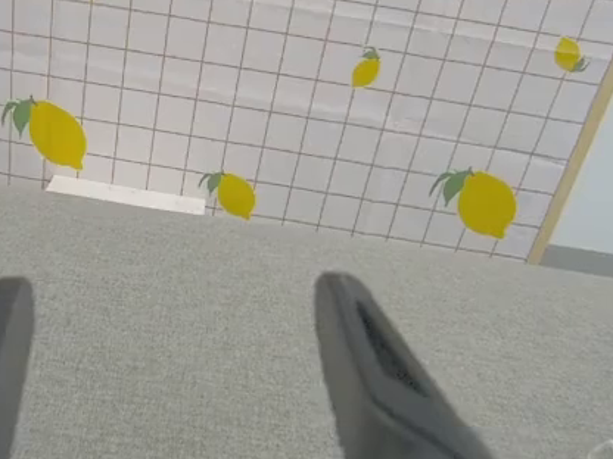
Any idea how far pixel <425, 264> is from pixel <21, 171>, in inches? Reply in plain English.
Taking depth into account, pixel <425, 264> and pixel <21, 171> are 27.1in apart.

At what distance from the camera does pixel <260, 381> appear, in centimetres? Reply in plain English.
The range from the camera to pixel <260, 381> is 33.9cm.

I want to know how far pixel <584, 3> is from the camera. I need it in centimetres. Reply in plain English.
Measured from the camera, pixel <584, 3> is 95.5cm away.

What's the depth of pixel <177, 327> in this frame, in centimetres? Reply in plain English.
Seen from the camera, pixel <177, 327> lies at a depth of 36.4cm.

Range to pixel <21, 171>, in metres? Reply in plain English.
Pixel <21, 171> is at a depth of 0.977m.

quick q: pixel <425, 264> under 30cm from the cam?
No.

